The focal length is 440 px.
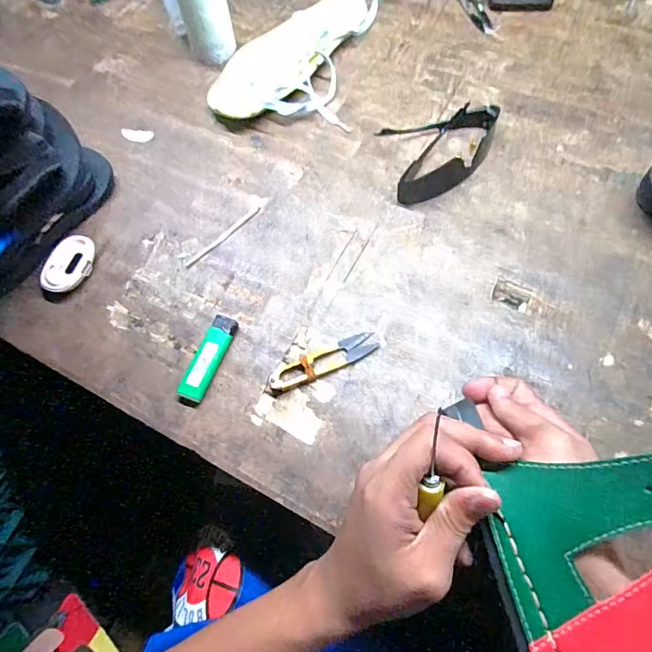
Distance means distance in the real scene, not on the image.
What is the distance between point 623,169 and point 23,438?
82.9cm

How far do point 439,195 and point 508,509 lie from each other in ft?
1.060

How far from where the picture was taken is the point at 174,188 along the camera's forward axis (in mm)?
486

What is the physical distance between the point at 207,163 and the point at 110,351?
0.236 meters

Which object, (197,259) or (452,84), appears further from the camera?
(452,84)

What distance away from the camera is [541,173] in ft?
1.506

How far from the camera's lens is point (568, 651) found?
0.209m

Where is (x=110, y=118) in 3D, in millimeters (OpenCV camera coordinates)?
(-255, -246, 531)

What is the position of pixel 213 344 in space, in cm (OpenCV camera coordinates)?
(-10.1, 1.7, 39.1)

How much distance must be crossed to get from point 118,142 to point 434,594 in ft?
1.775

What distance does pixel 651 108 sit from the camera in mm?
481

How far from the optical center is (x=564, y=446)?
0.785ft

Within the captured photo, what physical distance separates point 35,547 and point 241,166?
70.6 centimetres

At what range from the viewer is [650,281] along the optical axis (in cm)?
39.9

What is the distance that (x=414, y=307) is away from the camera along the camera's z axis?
1.334 feet

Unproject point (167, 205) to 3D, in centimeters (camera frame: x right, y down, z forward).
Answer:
(-17.0, -12.9, 47.6)

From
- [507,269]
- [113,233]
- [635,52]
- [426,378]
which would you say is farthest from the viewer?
[635,52]

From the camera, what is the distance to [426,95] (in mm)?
516

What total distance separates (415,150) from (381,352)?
23.7cm

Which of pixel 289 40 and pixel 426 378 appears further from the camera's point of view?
pixel 289 40

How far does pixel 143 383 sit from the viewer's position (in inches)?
15.44

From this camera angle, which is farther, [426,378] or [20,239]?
[20,239]

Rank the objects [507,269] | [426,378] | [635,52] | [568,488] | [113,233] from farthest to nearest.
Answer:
[635,52] → [113,233] → [507,269] → [426,378] → [568,488]
